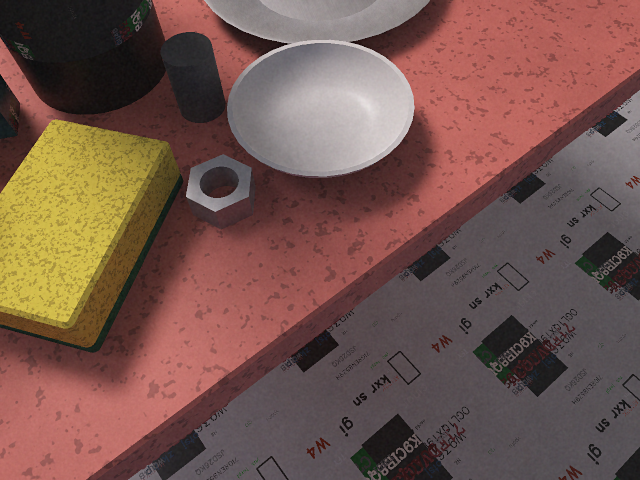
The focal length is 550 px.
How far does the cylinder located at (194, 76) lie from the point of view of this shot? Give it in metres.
The camera is 0.296 m from the cylinder located at (194, 76).
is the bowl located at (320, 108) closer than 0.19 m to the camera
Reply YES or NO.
NO.
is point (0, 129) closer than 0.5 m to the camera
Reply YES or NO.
YES.
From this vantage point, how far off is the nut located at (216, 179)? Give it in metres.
It's 0.295 m away.
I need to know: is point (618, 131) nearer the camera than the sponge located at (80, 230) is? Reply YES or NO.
NO.
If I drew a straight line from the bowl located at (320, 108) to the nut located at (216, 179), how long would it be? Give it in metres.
Around 0.078 m, point to point.
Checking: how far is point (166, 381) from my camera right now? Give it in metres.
0.246 m.
